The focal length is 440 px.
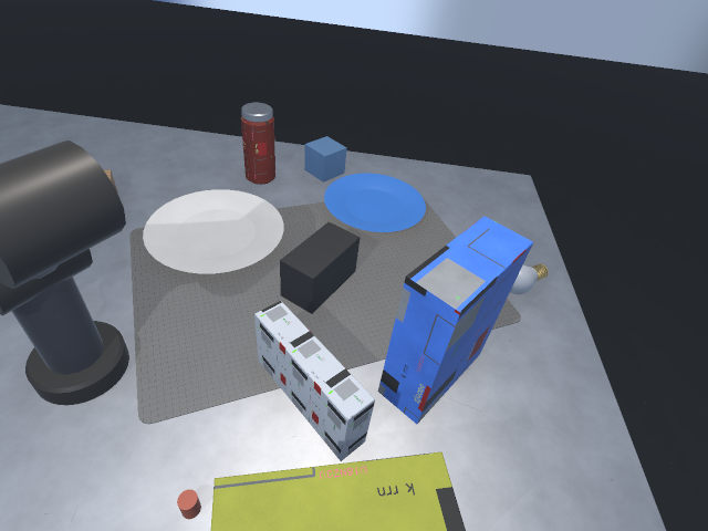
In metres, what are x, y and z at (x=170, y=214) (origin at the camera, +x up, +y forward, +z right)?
(0.093, 0.805, -0.331)

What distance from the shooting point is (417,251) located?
2.661 feet

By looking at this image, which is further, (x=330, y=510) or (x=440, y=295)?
(x=440, y=295)

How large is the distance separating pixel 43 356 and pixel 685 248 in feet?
8.740

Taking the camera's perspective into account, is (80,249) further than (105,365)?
No

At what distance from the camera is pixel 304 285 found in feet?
2.123

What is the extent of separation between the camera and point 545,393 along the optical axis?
0.615 meters

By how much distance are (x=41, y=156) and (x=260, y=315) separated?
28.0 centimetres

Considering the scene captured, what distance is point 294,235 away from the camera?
2.665ft

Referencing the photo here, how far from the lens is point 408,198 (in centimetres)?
91.7

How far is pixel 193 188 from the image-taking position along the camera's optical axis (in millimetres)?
891

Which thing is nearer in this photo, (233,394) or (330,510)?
(330,510)

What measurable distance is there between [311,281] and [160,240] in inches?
11.72

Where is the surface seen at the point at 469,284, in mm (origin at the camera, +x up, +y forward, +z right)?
(-19, 443, 115)

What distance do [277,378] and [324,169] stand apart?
500mm

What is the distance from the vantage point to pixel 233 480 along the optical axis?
0.298m

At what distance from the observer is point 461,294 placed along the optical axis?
0.432 m

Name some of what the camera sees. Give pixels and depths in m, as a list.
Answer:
- box (313, 379): 0.481 m
- block (324, 158): 0.914 m
- bulb (529, 278): 0.720 m
